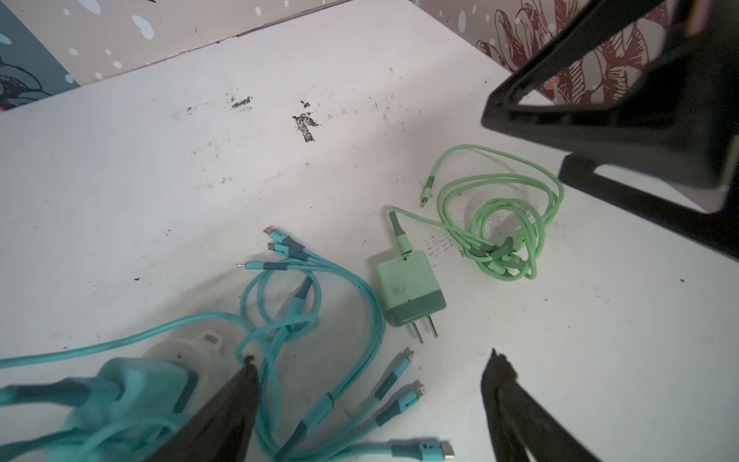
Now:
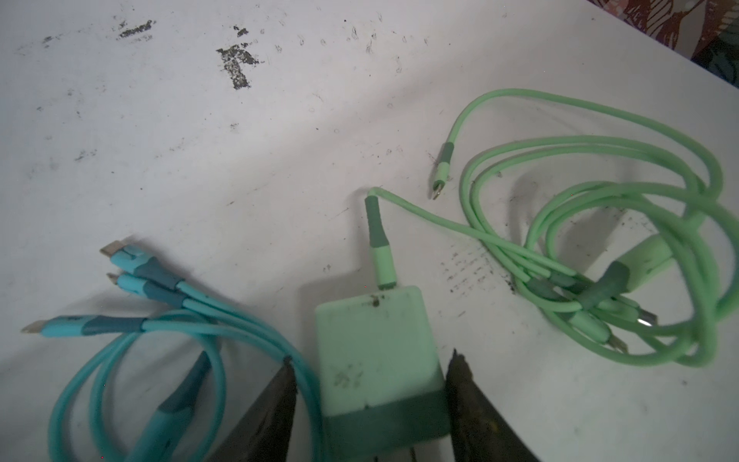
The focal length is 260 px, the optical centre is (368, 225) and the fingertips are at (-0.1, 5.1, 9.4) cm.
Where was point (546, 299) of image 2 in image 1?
[477, 256]
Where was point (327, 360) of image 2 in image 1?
[387, 284]
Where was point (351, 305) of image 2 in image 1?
[394, 261]
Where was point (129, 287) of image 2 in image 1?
[280, 249]
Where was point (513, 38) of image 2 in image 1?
[474, 110]
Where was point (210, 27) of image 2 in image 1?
[286, 101]
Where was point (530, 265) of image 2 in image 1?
[472, 241]
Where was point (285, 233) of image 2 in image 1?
[343, 225]
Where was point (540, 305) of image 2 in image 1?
[475, 260]
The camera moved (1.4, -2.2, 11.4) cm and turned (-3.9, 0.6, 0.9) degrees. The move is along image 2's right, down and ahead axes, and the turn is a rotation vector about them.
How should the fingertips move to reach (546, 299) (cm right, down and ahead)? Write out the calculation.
In image 1: (477, 256)
Lens distortion: small
Without the rotation = (477, 256) rotated by (3.9, -0.6, -0.9) degrees = (474, 236)
Parallax in x = 474 − 546 = -72 px
Pixels from centre = 474 − 368 = 106 px
Depth = (focal length × move right − pixels from centre × move ahead) / parallax = (260 × 1.4 − 106 × 11.4) / (-72) = (364 − 1208.4) / (-72) = -844.4 / (-72) = 11.7 cm
Right of the camera ≈ 8.0 cm
Down from the camera ≈ 3.2 cm
From the fingertips = (right, down, depth) − fingertips = (8.0, 3.2, 11.7) − (-0.1, 5.1, 9.4) = (8.1, -1.9, 2.3) cm
If I closed now, would that point be between the fingertips? no
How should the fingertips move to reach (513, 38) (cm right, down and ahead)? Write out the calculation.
In image 1: (474, 110)
Lens distortion: small
Without the rotation = (474, 110) rotated by (3.9, -0.6, -0.9) degrees = (472, 87)
Parallax in y = 87 − 38 = 49 px
Pixels from centre = 87 − 225 = -138 px
Depth = (focal length × move down − pixels from centre × move ahead) / parallax = (260 × (-2.2) − (-138) × 11.4) / 49 = (-572 − (-1573.2)) / 49 = 1001.2 / 49 = 20.4 cm
Right of the camera ≈ 11.4 cm
Down from the camera ≈ -13.8 cm
From the fingertips = (right, down, depth) − fingertips = (11.4, -13.8, 20.4) − (-0.1, 5.1, 9.4) = (11.5, -18.9, 11.0) cm
If I closed now, would that point be between the fingertips? no
